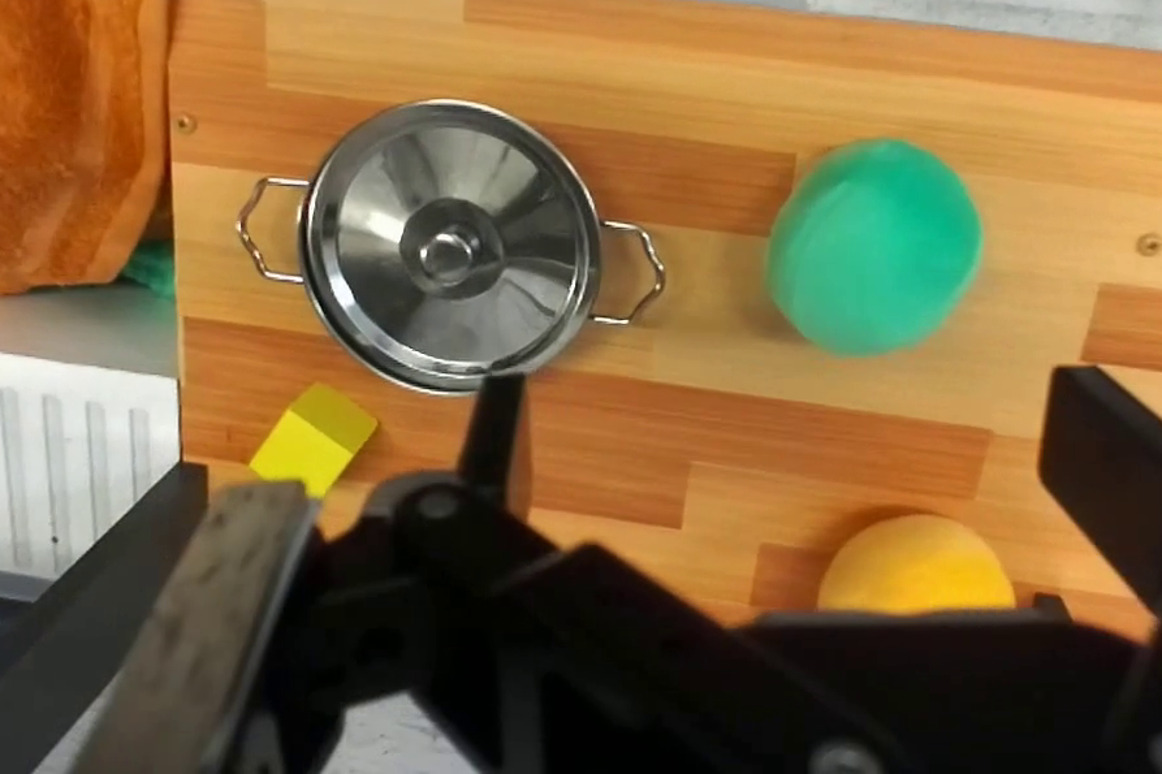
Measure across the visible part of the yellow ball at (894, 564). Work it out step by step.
Physical size ≈ 6.1 cm
Edges: (829, 564), (1002, 564)
Apparent size = 1002 - 829 = 173 px
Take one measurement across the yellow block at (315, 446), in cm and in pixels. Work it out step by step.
Physical size ≈ 3.0 cm
Edges: (279, 418), (345, 468)
Apparent size = sqrt((345 - 279)^2 + (468 - 418)^2) = 83 px
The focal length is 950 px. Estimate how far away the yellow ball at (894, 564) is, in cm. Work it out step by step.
Depth = focal length * physical size / apparent size = 950 * 6.1 / 173 = 33.5 cm
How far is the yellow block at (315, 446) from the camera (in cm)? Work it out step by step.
Depth = focal length * physical size / apparent size = 950 * 3.0 / 83 = 34.3 cm
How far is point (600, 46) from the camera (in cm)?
32.6
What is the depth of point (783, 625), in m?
0.095
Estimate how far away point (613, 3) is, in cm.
32.3
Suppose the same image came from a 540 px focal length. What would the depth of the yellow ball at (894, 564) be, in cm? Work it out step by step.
Depth = focal length * physical size / apparent size = 540 * 6.1 / 173 = 19.0 cm
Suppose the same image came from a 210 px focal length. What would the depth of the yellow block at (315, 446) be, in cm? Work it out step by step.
Depth = focal length * physical size / apparent size = 210 * 3.0 / 83 = 7.6 cm
